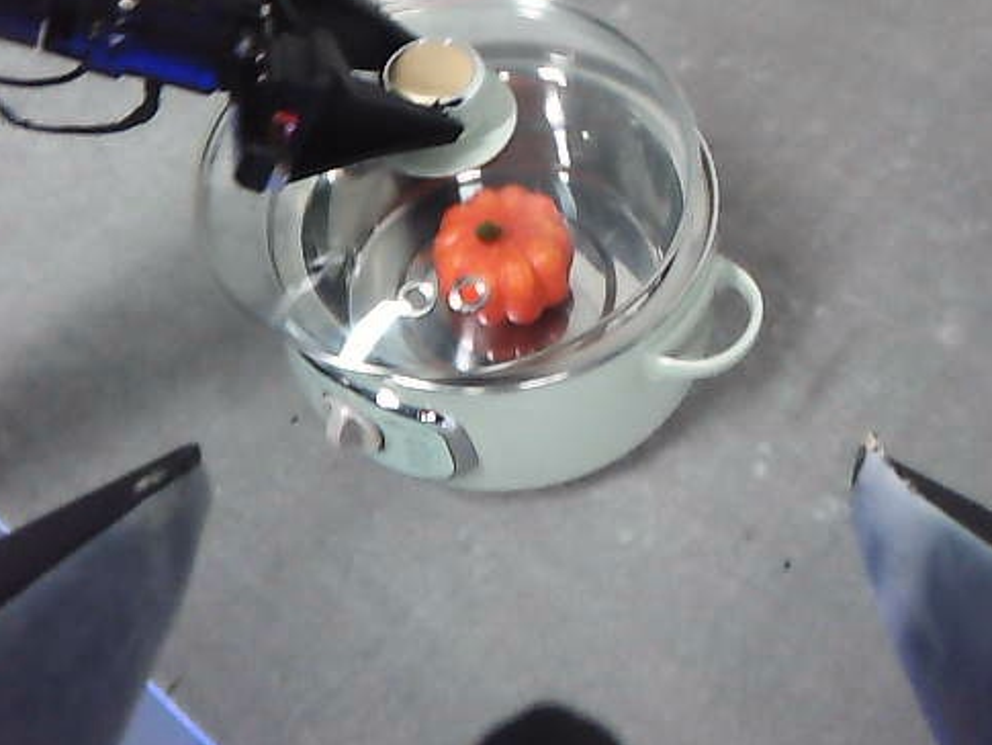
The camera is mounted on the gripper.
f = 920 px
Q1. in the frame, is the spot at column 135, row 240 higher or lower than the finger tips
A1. Higher

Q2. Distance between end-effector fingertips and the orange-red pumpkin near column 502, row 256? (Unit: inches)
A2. 14.3 in

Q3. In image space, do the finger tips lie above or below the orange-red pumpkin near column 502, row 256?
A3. Below

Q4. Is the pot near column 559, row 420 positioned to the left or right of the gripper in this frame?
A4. Right

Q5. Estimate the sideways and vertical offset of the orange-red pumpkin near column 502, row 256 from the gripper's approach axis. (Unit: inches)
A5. Left by 0.6 in, then down by 3.5 in

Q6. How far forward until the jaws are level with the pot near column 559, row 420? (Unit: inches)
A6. 11.0 in

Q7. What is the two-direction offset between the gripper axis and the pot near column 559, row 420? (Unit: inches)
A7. Right by 0.5 in, then down by 5.8 in

